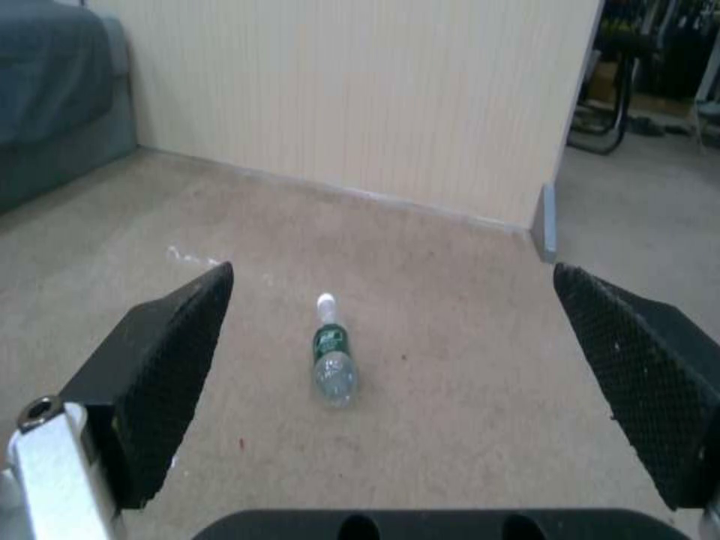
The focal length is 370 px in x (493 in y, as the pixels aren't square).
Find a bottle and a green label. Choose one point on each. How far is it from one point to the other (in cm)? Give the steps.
Bottle: at (334, 366), depth ≈ 49.1 cm
Green label: at (331, 338), depth ≈ 51.4 cm
Gap in the image plane ≈ 2.5 cm
Depth gap = 51.4 - 49.1 = 2.3 cm
Distance = sqrt(gap in the image plane^2 + depth gap^2) = sqrt(2.5^2 + 2.3^2) = 3.4 cm
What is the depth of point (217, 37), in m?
1.034
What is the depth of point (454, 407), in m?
0.542
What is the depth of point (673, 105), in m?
2.963
